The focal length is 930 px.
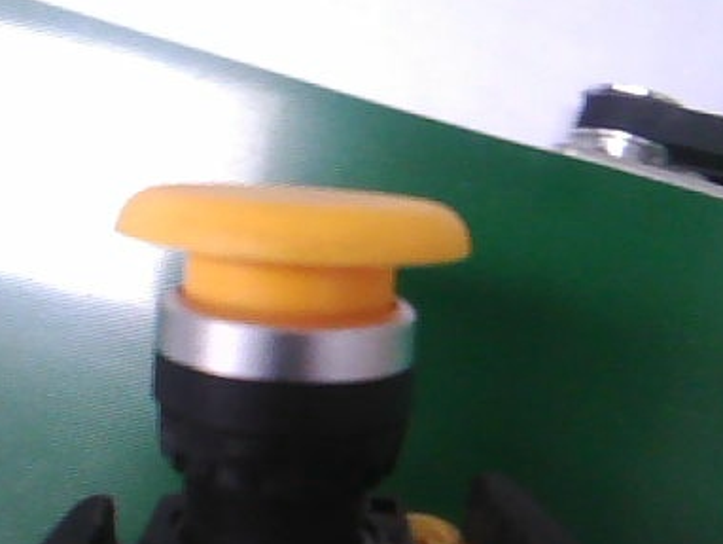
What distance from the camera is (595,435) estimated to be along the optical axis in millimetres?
228

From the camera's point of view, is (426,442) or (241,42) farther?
(241,42)

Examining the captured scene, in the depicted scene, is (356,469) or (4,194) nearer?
(356,469)

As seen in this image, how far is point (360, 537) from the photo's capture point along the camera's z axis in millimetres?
98

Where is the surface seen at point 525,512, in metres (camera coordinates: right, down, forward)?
(0.018, 0.027, 0.104)

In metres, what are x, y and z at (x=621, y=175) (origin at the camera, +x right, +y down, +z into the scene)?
(0.061, -0.023, 0.229)

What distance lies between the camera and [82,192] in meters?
0.213

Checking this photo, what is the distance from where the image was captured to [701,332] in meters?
0.231

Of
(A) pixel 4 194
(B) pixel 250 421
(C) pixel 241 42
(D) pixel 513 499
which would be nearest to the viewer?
(B) pixel 250 421

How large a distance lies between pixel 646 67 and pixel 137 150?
0.168 m

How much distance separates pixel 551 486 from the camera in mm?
227

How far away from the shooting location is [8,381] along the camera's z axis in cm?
21.1

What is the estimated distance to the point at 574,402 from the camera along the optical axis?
22.7 centimetres

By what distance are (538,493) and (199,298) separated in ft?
0.508

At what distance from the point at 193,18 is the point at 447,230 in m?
0.213

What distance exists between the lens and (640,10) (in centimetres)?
30.2

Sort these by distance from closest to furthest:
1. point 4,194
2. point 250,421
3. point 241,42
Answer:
point 250,421, point 4,194, point 241,42

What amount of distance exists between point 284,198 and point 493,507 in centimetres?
4.3

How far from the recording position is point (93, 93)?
213 millimetres

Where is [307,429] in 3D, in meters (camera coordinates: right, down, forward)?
(-0.005, 0.015, 0.088)

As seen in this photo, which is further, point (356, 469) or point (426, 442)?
point (426, 442)

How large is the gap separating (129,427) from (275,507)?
13.3 centimetres

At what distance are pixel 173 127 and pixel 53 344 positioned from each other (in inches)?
2.27
